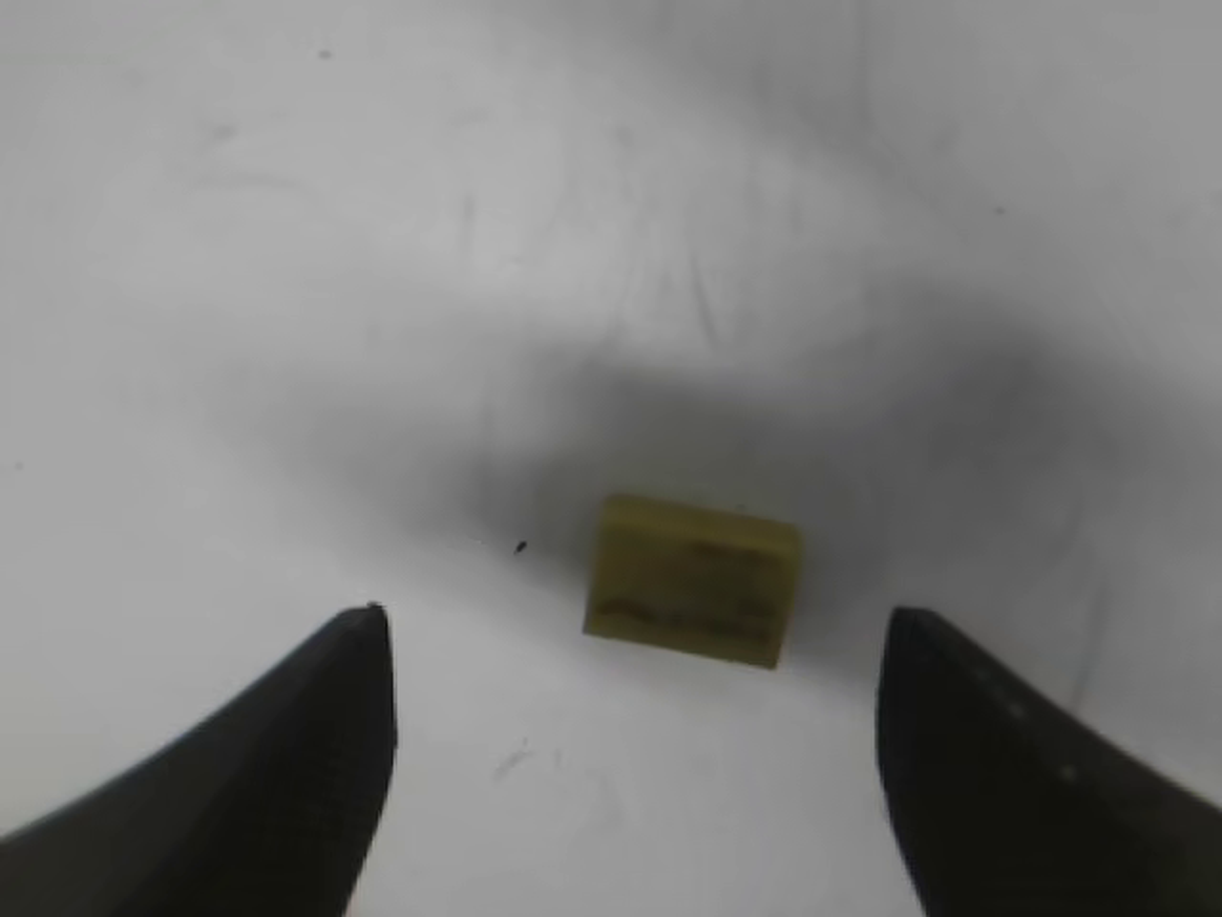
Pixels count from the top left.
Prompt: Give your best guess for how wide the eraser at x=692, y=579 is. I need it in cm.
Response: 3.1

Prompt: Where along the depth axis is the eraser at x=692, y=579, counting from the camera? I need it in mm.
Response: 145

